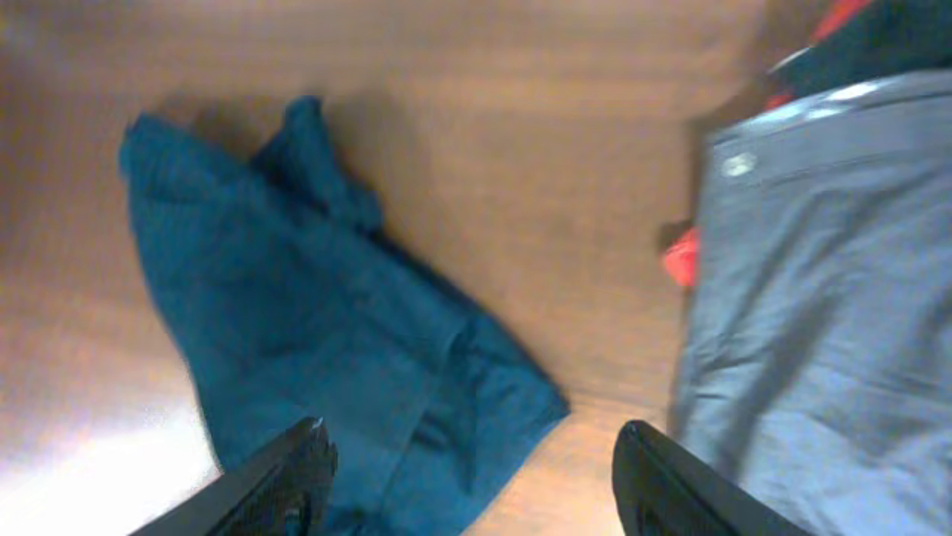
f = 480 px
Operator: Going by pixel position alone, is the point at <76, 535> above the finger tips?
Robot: No.
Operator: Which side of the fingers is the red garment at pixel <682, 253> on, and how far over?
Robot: Right 177 mm.
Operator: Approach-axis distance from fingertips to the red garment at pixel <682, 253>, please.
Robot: Approx. 307 mm.
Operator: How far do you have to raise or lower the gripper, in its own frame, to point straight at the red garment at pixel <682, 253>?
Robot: Down 89 mm.
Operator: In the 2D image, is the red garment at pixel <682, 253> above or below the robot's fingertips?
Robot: Above.
